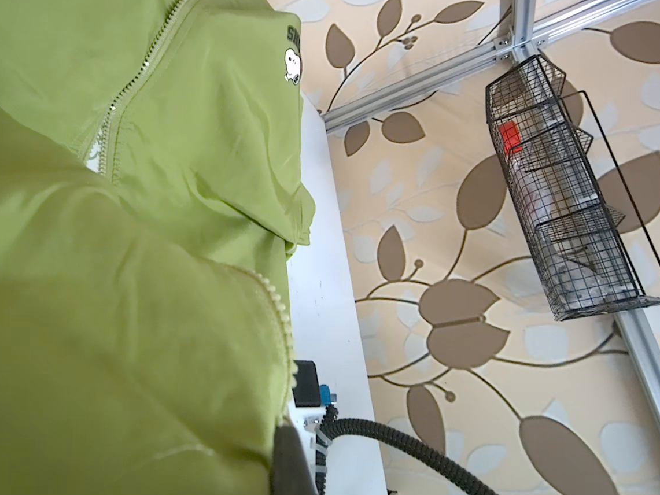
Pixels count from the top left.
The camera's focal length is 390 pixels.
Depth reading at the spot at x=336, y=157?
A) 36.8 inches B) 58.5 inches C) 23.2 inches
A) 36.8 inches
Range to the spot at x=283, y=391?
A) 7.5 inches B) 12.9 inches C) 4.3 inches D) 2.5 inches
C) 4.3 inches
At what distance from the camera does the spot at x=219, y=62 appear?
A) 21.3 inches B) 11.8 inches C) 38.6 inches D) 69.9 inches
B) 11.8 inches
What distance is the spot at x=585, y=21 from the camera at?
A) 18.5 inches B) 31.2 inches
B) 31.2 inches
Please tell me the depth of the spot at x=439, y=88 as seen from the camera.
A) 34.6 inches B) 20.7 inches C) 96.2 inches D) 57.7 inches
A) 34.6 inches
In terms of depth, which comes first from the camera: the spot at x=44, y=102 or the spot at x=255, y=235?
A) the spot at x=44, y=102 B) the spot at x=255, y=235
A) the spot at x=44, y=102
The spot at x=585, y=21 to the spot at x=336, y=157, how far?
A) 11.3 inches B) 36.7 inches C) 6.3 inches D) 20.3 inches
D) 20.3 inches
